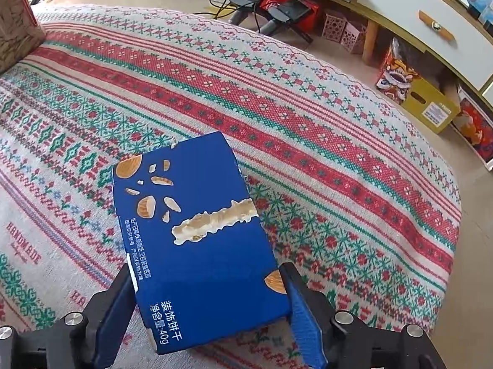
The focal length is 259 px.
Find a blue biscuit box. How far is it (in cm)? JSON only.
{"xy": [200, 242], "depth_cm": 10.2}
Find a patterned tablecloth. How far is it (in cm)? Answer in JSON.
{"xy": [250, 108], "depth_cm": 15.9}
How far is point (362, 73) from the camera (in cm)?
63.5
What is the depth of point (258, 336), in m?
0.108
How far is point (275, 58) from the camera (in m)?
0.180
